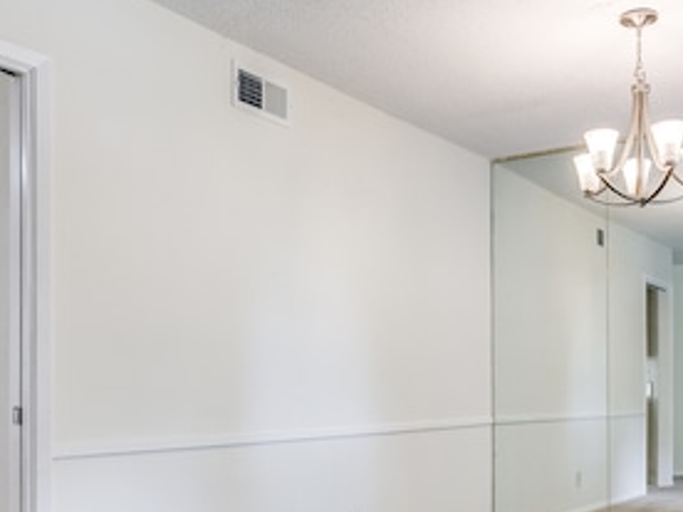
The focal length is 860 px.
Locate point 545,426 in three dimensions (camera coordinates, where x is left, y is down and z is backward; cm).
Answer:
(-136, 113, -551)

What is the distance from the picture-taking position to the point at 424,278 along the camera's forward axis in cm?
501

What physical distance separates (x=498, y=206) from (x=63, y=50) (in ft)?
10.3

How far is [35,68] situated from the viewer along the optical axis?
3.23m

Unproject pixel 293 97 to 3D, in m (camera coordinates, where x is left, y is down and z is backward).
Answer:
(0.21, -0.73, -4.24)

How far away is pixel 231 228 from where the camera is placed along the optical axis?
384cm

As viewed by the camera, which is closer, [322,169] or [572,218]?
[322,169]

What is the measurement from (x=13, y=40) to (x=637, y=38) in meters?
2.38

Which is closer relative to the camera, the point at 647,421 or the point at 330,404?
the point at 330,404

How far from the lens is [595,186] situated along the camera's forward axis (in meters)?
3.77

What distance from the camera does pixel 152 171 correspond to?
3536 millimetres

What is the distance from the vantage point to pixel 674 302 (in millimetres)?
5334

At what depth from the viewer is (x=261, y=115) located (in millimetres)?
4042

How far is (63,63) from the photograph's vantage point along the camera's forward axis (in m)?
3.31

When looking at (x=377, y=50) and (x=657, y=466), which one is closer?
(x=377, y=50)

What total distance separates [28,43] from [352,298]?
6.24 feet

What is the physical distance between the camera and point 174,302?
355cm

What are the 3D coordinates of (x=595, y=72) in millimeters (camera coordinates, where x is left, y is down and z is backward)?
(-1212, -866, -4075)

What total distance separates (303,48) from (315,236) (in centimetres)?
86

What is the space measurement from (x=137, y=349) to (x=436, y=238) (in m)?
2.26

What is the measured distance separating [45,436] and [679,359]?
154 inches
